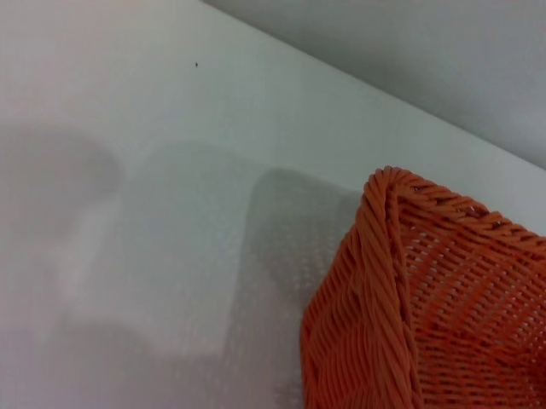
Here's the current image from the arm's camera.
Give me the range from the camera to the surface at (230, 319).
11 in
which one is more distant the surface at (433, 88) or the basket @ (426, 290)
the surface at (433, 88)
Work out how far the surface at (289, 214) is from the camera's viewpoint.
13 in
